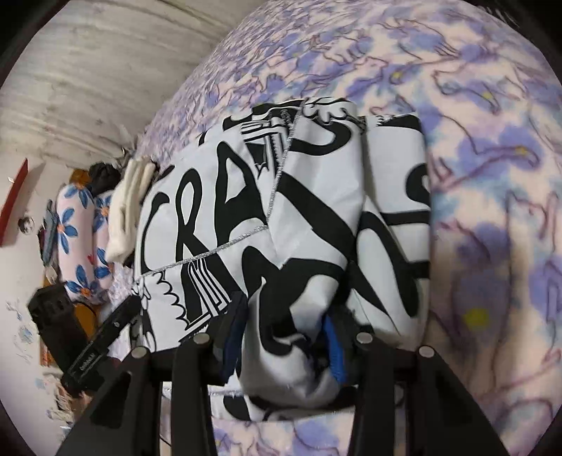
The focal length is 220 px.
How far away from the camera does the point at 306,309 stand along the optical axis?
96 millimetres

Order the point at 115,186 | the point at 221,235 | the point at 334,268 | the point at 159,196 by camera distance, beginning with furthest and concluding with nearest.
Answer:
the point at 115,186 → the point at 159,196 → the point at 221,235 → the point at 334,268

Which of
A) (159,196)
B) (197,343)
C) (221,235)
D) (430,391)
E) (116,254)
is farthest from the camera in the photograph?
(116,254)

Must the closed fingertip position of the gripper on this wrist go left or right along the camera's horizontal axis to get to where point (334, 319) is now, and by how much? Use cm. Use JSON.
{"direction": "right", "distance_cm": 2.2}

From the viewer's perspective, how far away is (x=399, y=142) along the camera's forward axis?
0.117 meters

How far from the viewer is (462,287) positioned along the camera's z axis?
8.6cm

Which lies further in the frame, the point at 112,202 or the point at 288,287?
the point at 112,202

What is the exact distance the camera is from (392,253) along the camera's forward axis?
0.316 feet

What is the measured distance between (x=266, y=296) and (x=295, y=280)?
18 millimetres

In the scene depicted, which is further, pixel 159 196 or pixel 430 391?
pixel 159 196

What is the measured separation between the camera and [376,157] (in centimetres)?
12.4

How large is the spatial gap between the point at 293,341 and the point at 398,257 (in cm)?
6.5

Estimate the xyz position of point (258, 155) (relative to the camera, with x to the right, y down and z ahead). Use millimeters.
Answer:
(-17, -61, 144)

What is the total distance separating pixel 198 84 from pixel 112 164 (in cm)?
106.2

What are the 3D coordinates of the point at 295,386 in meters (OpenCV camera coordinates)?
(0.006, 0.068, 0.085)

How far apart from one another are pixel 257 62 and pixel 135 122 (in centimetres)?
129.3

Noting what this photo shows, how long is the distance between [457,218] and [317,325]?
10.3cm

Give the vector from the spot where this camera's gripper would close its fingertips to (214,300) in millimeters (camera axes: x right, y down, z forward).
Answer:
(-49, 5, 14)

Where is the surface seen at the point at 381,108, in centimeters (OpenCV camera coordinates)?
(8.8, -11.8, 14.9)

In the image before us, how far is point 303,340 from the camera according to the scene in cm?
9.4

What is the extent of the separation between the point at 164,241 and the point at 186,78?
1303 millimetres

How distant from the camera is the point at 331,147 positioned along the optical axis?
0.127 meters

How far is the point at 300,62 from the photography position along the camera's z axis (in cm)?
24.0

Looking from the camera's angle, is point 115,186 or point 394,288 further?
point 115,186

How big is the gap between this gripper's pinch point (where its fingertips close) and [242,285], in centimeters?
3.0

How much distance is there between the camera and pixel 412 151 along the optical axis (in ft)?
0.368

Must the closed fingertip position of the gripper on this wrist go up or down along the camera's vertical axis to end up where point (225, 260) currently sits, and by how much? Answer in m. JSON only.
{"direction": "up", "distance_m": 0.024}
